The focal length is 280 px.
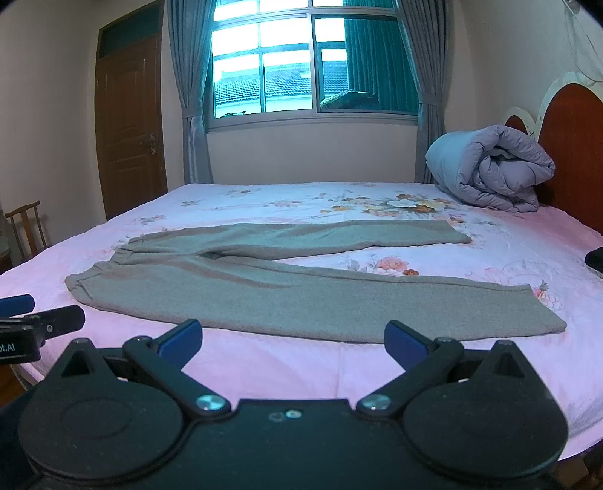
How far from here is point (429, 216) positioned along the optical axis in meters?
0.770

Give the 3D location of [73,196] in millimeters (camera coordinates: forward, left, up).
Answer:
(1852, 1974, 536)

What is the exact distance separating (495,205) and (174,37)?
2261mm

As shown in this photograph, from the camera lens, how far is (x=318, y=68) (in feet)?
5.487

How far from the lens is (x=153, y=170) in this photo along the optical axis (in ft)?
6.488

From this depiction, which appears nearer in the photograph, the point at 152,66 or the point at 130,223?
the point at 130,223

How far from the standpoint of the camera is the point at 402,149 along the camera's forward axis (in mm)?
1741

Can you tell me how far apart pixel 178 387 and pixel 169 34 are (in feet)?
8.268

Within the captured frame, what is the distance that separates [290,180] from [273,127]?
400 millimetres

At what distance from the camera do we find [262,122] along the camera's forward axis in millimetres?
1805

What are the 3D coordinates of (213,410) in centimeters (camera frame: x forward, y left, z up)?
(5.4, 1.9, -3.4)

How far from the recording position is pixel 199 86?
1.630 meters

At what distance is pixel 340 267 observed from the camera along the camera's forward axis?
48.9 centimetres

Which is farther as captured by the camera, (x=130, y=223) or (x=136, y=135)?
(x=136, y=135)

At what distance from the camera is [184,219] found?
89.0cm

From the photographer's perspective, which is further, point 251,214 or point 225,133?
point 225,133

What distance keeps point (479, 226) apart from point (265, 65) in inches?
72.65

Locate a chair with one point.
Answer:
(26, 230)
